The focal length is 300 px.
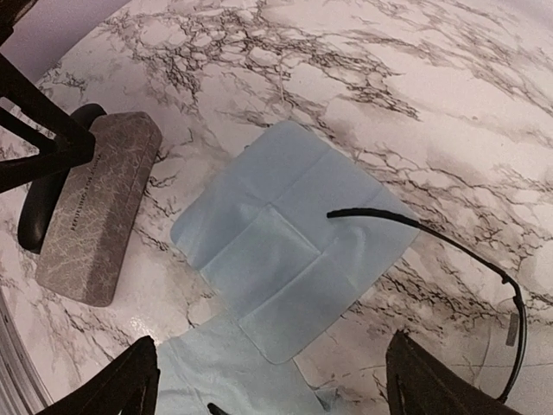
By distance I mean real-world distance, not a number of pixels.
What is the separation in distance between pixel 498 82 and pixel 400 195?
0.185 m

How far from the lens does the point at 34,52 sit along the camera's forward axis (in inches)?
14.70

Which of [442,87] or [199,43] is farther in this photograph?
[199,43]

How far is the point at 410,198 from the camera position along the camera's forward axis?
0.194 metres

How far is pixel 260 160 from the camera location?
0.739 ft

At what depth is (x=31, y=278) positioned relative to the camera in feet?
0.724

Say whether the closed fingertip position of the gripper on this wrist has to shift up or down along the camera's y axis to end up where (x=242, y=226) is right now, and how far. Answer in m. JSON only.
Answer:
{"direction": "up", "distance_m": 0.037}

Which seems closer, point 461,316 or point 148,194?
point 461,316

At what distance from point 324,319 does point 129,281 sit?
143mm

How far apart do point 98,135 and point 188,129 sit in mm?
82

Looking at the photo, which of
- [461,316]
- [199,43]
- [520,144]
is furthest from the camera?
[199,43]

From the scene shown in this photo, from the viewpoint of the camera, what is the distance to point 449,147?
0.204 meters

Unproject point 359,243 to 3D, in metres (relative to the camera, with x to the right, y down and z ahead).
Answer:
(0.058, 0.025, 0.187)

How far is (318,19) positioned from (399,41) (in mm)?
97

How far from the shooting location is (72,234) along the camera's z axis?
188 mm

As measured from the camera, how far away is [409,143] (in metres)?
0.211

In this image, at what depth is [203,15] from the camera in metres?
0.343

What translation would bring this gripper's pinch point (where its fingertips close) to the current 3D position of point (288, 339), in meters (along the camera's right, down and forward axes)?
(0.010, 0.030, 0.076)

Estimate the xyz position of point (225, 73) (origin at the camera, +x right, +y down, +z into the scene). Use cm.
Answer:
(-4.4, -13.1, 27.7)

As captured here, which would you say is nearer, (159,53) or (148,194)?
(148,194)

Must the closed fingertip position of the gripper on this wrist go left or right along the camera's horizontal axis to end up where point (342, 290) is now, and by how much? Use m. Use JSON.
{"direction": "right", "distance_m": 0.044}

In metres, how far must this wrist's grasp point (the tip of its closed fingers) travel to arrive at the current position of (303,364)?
0.084

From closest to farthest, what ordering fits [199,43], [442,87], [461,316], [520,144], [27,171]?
[27,171]
[461,316]
[520,144]
[442,87]
[199,43]

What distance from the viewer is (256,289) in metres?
0.186

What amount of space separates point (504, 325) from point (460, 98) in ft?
0.633

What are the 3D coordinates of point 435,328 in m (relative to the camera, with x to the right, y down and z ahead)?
(0.103, 0.076, 0.156)

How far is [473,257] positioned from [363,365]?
102mm
